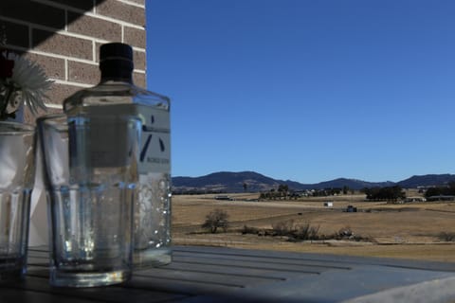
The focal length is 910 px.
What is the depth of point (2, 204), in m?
0.866
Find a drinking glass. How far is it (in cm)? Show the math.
Position in the image: (90, 196)
Endpoints: (90, 116), (90, 285)
Span in pixels = 285 − 116 = 169 px
Real span ≈ 14.9 cm
Depth = focal length × real span ÷ span in pixels = 910 × 14.9 ÷ 169 = 80.2 cm
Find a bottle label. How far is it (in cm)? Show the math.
Position in the image: (154, 141)
Endpoints: (154, 108), (154, 171)
Span in pixels = 171 − 108 = 63 px
Real span ≈ 6.3 cm
Depth = focal length × real span ÷ span in pixels = 910 × 6.3 ÷ 63 = 91.0 cm
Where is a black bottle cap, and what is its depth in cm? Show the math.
Position in the image: (116, 62)
Endpoints: (111, 43), (121, 79)
Span in pixels = √((121 − 111)² + (79 − 43)²) = 37 px
Real span ≈ 3.7 cm
Depth = focal length × real span ÷ span in pixels = 910 × 3.7 ÷ 37 = 91.0 cm
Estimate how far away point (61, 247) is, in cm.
81.2
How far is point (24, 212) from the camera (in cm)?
88.2
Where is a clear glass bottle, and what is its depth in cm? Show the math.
Position in the image: (151, 147)
Endpoints: (107, 44), (166, 262)
Span in pixels = √((166 − 107)² + (262 − 44)²) = 226 px
Real span ≈ 22.6 cm
Depth = focal length × real span ÷ span in pixels = 910 × 22.6 ÷ 226 = 91.0 cm
